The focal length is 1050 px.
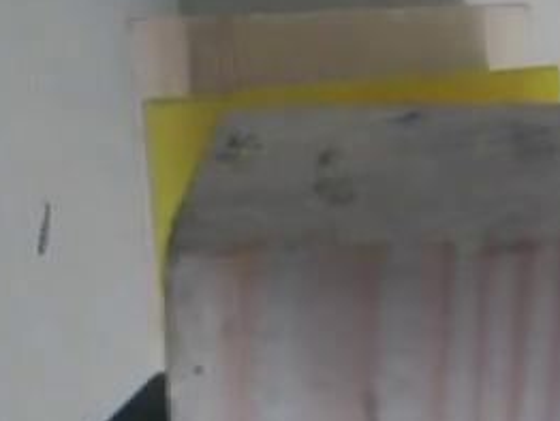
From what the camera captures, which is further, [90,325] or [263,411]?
[90,325]

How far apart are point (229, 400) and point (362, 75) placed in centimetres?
13.3

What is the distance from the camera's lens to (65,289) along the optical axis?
0.978 ft

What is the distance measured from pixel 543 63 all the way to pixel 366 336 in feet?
0.74

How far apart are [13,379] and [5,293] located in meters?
0.02

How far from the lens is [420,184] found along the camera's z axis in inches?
3.54

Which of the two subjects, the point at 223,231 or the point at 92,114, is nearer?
the point at 223,231

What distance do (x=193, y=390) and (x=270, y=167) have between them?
0.079ft

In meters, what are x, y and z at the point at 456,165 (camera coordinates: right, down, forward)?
(0.016, -0.004, 0.095)

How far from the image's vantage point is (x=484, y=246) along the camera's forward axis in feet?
0.25

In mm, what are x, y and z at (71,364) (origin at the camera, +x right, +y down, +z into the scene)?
(-56, 41, 300)

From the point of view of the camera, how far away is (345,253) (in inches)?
3.06

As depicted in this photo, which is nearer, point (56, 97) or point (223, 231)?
point (223, 231)

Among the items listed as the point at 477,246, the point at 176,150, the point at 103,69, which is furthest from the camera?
the point at 103,69

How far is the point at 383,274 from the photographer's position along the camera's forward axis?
0.08 m

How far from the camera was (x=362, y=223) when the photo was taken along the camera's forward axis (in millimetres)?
82

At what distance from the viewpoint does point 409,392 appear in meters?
0.08

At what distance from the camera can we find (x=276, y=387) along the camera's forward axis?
8.1cm

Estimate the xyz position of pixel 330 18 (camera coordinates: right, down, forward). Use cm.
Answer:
(1.0, -3.8, 20.7)

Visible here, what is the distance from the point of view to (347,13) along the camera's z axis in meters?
0.21

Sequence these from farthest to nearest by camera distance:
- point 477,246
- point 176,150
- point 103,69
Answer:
1. point 103,69
2. point 176,150
3. point 477,246
